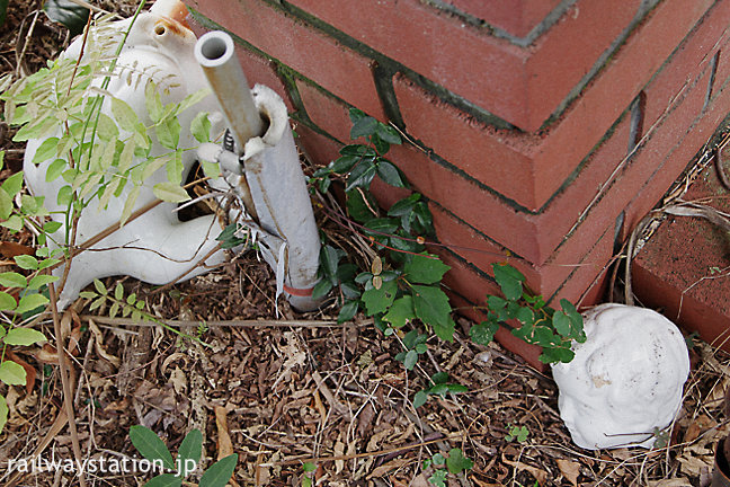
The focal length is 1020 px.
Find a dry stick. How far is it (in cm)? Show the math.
Pixel: (217, 324)
Edges: (80, 317), (368, 324)
Size in the image = sqrt((368 - 80)**2 + (324 - 317)**2) = 288 px
Actual size ~ 30.0 cm
Depth = focal length * actual size / size in the image = 1020 * 30.0 / 288 = 106.2 cm
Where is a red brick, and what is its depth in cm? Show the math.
Pixel: (478, 299)
Edges: (439, 251), (535, 365)
Size in the image = sqrt((535 - 439)**2 + (365 - 251)**2) = 149 px
Actual size ~ 15.0 cm
Depth = focal length * actual size / size in the image = 1020 * 15.0 / 149 = 102.7 cm
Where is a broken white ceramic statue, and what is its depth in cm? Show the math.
Pixel: (622, 378)
Edges: (589, 449), (653, 311)
Size in the image = sqrt((653 - 589)**2 + (449 - 311)**2) = 152 px
Actual size ~ 14.5 cm
Depth = focal length * actual size / size in the image = 1020 * 14.5 / 152 = 97.3 cm
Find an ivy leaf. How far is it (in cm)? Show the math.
Pixel: (433, 309)
Edges: (419, 285), (451, 341)
Size in the image = sqrt((451 - 419)**2 + (341 - 285)**2) = 64 px
Actual size ~ 6.1 cm
Depth = focal length * actual size / size in the image = 1020 * 6.1 / 64 = 97.2 cm
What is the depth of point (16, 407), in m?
1.077
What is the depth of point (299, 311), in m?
1.083
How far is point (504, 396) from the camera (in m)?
1.034
